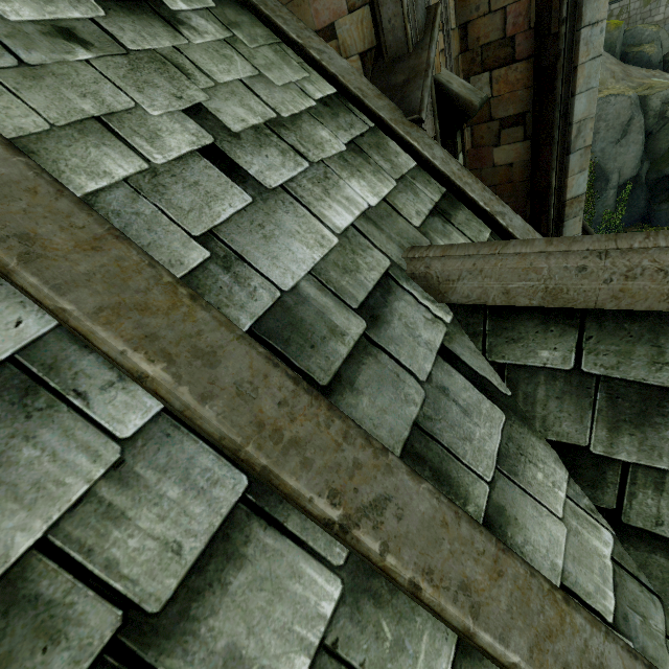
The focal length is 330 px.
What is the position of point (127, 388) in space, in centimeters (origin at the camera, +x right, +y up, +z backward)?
(-111, -29, -178)

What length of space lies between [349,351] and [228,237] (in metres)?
1.25

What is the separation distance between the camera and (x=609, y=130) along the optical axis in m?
19.3

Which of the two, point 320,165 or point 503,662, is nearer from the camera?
point 503,662

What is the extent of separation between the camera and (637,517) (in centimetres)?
281

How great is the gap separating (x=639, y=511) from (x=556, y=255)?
7.38 ft

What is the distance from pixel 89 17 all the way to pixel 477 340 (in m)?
4.48

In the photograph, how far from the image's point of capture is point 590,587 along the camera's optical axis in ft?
8.36

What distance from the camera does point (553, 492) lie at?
2.82 m

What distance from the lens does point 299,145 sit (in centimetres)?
338

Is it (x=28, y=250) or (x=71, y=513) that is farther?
(x=28, y=250)

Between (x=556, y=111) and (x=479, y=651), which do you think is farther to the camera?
(x=556, y=111)

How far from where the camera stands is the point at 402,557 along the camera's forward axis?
1895 mm

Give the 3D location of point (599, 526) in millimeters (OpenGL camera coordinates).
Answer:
(2276, -1648, -2873)

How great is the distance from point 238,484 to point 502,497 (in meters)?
2.00

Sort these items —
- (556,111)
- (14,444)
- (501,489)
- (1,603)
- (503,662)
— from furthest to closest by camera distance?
(556,111) > (501,489) > (503,662) > (14,444) > (1,603)

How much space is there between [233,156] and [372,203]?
1422 mm

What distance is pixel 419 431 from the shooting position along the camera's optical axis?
2.51 meters

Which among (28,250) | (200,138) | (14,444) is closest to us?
(14,444)

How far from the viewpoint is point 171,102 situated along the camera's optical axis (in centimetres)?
287

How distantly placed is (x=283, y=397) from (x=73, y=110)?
2.55 metres

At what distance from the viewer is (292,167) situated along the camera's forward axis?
3.19 metres

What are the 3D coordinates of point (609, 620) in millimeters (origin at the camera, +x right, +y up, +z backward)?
(2070, -2148, -2514)
